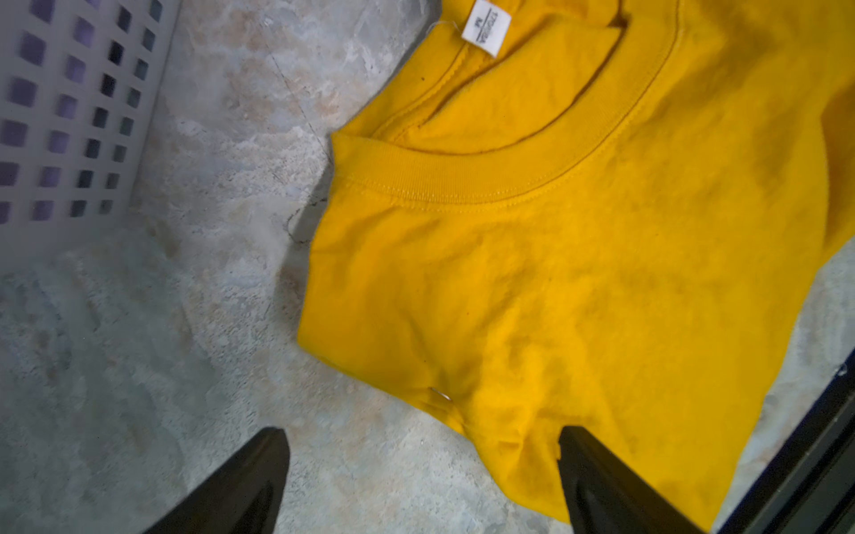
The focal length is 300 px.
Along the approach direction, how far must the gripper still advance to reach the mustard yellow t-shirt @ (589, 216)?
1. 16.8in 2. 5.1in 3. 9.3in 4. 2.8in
4
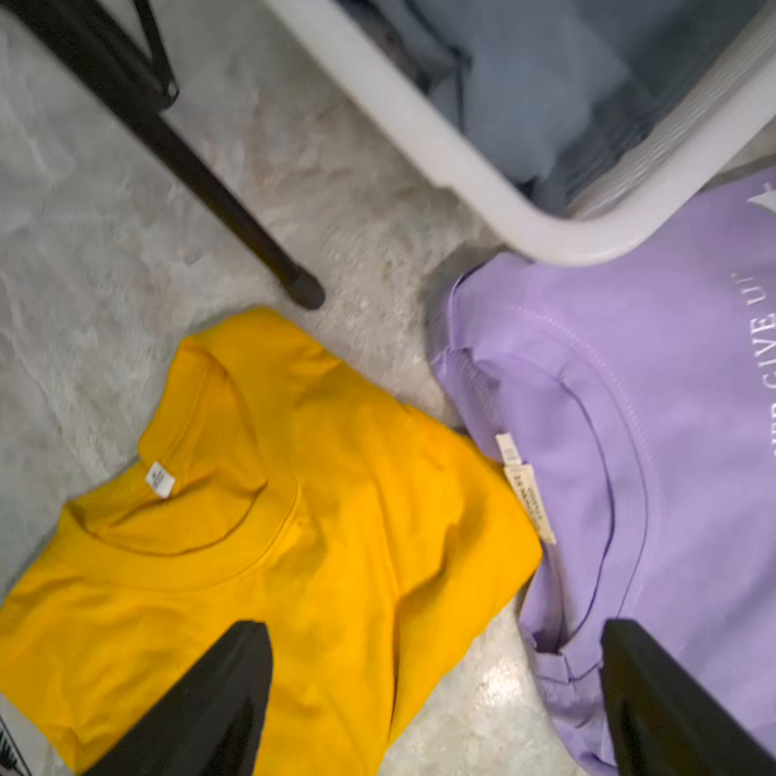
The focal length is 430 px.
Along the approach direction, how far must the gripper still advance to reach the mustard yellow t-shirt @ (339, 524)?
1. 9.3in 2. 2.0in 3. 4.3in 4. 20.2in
3
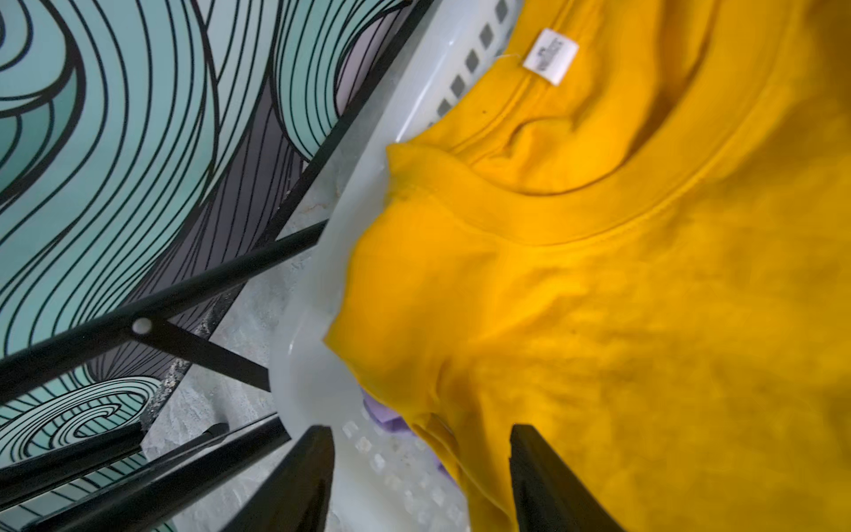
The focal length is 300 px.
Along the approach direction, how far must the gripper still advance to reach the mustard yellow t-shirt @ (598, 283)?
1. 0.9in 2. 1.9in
2
